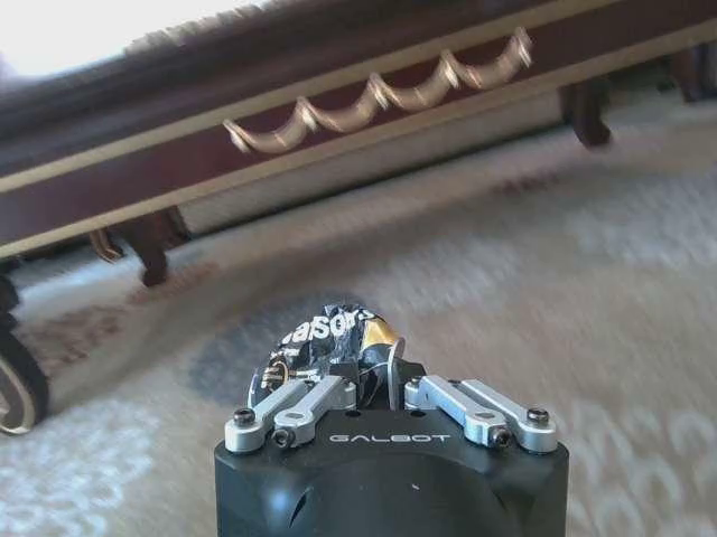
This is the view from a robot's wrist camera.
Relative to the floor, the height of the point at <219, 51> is 48 cm.
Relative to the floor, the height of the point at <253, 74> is 44 cm.
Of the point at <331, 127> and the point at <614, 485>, the point at <331, 127> is higher.
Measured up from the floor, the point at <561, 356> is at 0 cm.
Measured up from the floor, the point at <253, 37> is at 48 cm.
